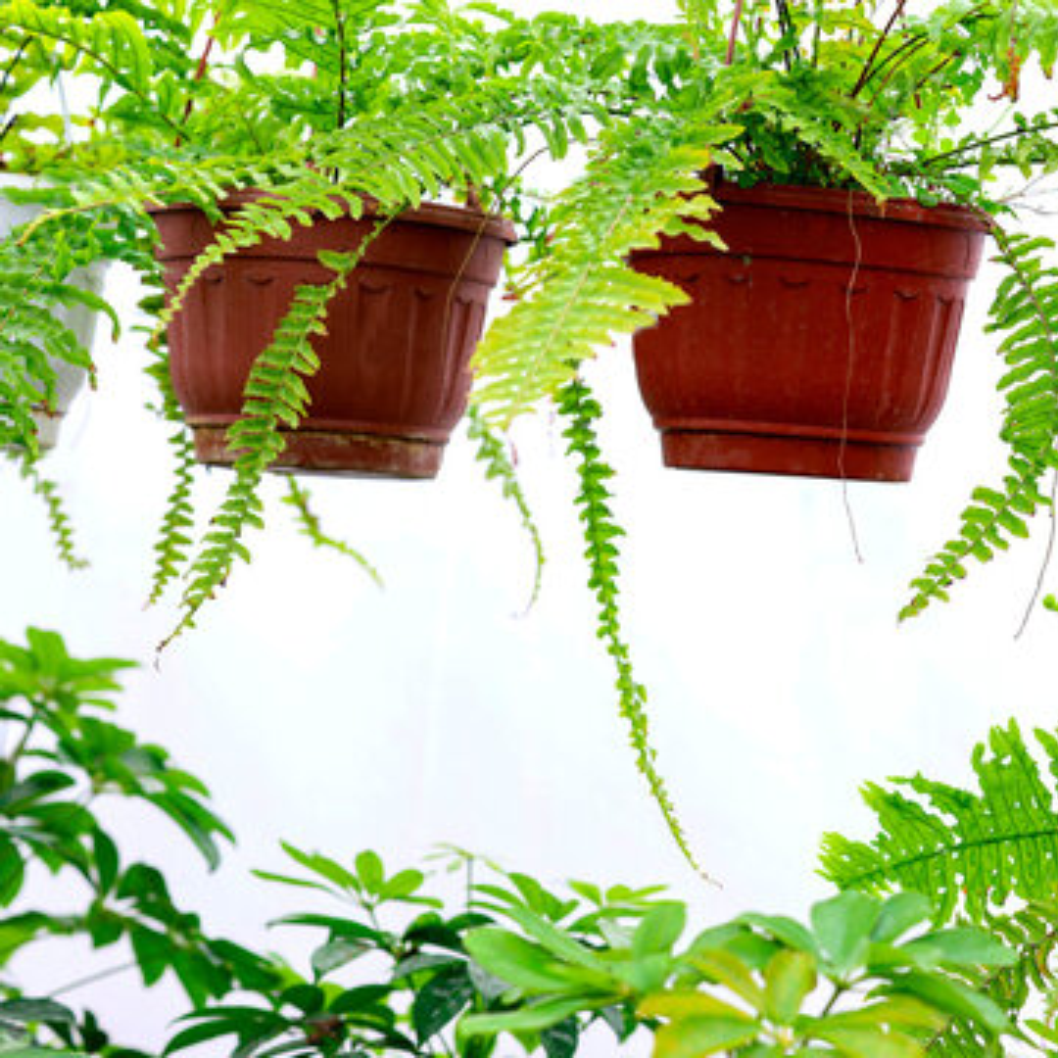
What is the distance between the camera and the drooping fern frond located at (609,586)? Answer: It's 5.7 ft away.
What's the length of the vector from the spot at (427,354) to the plastic pot lip located at (368,210)? Answer: Around 0.4 ft.
Depth to the dark red pot located at (362,345), please. Answer: 5.8 ft.
ok so the spot at (374,245) and the spot at (69,715), which one is further away from the camera in this shot Answer: The spot at (374,245) sits farther back.
From where this photo was taken, how far away is the plastic pot lip located at (368,210)? Answer: 5.6 ft from the camera.
